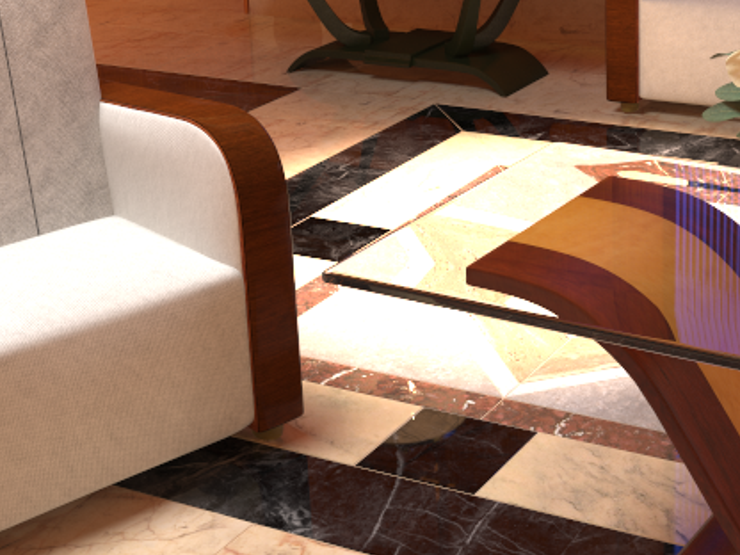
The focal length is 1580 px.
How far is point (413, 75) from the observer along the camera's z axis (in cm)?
528

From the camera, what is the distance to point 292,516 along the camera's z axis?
2.68 meters

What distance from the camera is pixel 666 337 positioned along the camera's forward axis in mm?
2060

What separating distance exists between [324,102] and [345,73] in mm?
353

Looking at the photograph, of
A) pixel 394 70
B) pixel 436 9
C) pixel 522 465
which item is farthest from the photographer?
pixel 436 9

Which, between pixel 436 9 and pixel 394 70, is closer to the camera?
pixel 394 70

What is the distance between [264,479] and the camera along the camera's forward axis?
110 inches

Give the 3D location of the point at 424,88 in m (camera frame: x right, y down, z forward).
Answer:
(0.18, -0.62, 5.13)

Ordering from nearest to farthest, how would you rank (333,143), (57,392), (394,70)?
(57,392) → (333,143) → (394,70)

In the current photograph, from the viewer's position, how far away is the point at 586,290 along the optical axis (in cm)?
222

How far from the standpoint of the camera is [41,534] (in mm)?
2686

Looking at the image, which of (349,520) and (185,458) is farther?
(185,458)

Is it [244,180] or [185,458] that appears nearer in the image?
[244,180]

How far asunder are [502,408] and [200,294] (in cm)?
64

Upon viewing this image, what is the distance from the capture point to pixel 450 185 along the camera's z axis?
4194mm

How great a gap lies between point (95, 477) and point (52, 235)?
47 centimetres

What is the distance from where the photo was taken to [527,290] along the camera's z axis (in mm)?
2233

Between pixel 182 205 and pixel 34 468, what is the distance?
1.73 feet

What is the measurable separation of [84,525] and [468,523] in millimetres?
632

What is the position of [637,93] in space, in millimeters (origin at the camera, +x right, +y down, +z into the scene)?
(801, -548, 4654)

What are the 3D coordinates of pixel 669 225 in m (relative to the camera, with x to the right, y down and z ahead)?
(0.47, -0.08, 2.44)

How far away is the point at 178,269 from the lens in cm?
274

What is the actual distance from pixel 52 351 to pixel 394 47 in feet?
9.33
